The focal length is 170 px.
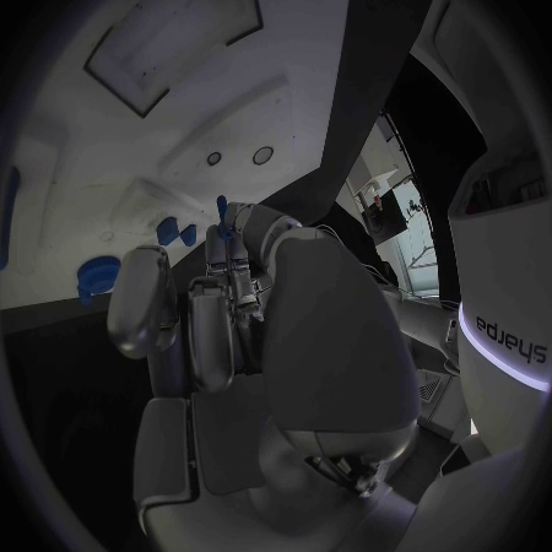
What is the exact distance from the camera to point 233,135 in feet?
0.356

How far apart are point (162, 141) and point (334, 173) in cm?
30.4

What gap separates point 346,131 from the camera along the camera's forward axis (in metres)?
0.179

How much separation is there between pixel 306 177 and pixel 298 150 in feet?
0.282

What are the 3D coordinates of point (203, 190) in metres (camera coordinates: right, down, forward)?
(-0.074, -0.069, 0.149)

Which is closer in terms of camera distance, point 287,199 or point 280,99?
point 280,99

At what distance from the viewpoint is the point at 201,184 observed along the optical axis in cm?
14.0

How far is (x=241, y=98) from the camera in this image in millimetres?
83

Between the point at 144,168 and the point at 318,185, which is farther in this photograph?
the point at 318,185

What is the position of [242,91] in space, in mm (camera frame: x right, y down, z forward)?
(-22, -95, 79)

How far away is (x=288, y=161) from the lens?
0.181 m

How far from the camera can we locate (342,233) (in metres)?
1.375

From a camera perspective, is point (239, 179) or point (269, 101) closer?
point (269, 101)

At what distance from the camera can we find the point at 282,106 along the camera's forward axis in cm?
10.3

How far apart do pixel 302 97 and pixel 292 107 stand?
0.011m

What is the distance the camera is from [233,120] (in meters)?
0.096

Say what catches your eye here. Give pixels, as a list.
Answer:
- small blue peg [221, 209]

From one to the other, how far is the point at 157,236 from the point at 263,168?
13.1 centimetres
